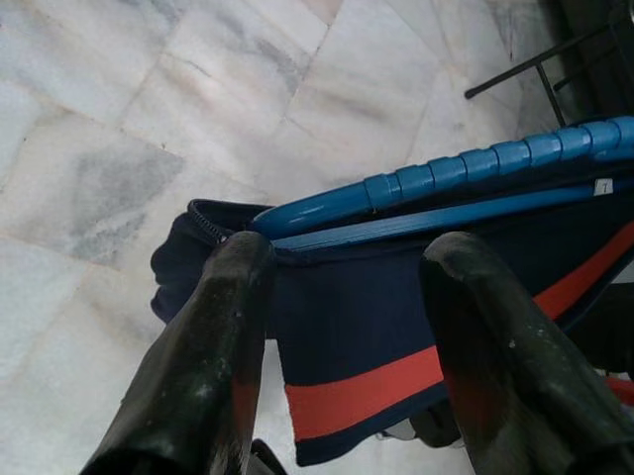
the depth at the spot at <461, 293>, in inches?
~2.9 inches.
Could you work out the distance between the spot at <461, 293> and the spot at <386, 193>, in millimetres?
~67 millimetres.
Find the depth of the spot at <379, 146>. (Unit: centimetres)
~96.8 centimetres.
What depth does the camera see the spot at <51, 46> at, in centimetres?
~72.1 centimetres.
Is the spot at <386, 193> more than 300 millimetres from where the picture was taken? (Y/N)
N.
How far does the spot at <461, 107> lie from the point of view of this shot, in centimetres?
~110.3 centimetres.
